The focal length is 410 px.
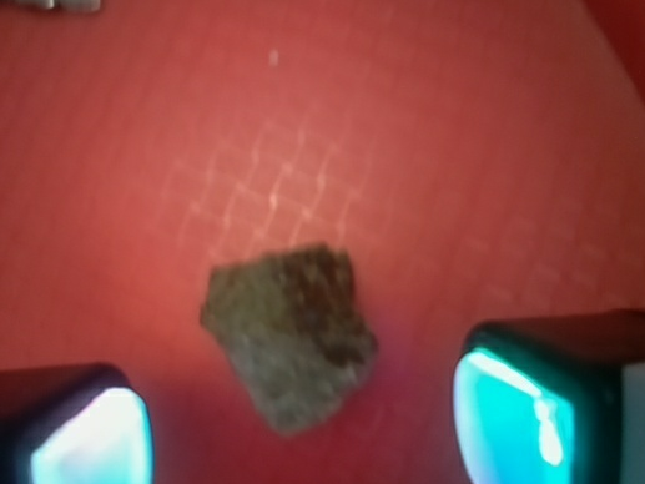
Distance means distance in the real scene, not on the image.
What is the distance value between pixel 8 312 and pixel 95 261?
2.6 cm

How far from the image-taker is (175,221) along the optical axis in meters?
0.092

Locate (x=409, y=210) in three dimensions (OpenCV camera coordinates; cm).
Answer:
(1.9, -0.7, 9.1)

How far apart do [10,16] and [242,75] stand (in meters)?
0.071

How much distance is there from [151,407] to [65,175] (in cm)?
5.9

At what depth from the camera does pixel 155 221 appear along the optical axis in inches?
3.64

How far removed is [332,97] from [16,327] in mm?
92

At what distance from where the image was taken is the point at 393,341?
8.8 cm

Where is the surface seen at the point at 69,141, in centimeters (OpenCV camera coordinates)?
(-6.2, -2.5, 9.6)

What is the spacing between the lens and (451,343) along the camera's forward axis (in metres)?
0.087

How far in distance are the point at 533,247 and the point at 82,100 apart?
0.367ft

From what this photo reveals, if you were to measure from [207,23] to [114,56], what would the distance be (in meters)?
0.025

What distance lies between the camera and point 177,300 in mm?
90

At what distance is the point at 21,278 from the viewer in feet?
0.301

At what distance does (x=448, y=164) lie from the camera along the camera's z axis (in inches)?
3.63

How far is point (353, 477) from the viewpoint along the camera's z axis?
84 millimetres

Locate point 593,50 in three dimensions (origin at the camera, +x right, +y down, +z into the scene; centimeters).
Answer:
(6.5, -4.6, 9.5)

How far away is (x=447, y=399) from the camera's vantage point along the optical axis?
0.086 meters
